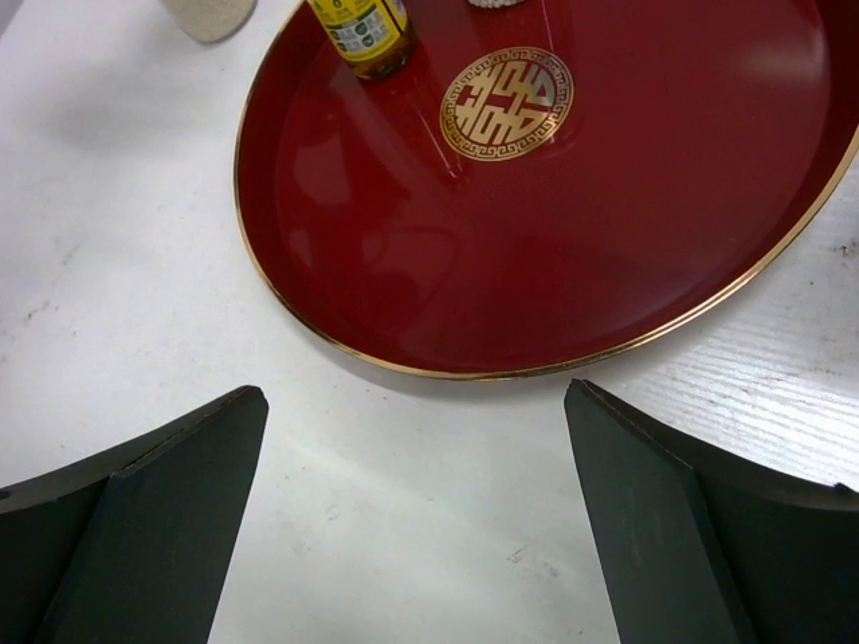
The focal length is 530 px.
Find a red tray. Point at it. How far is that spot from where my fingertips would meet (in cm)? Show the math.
Where the fingertips would meet: at (414, 395), depth ≈ 14.9 cm
Red tray: at (458, 227), depth ≈ 25.8 cm
Forward = object depth - fingertip depth = 25.8 - 14.9 = 10.9 cm
Right of the fingertips ≈ 1.8 cm
Down from the fingertips ≈ -6.8 cm
Total distance = √(forward² + right² + down²) = √(10.9² + 1.8² + (-6.8)²) = 13.0 cm
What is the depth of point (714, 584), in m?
0.071
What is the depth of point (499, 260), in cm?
24.4
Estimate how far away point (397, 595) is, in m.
0.218
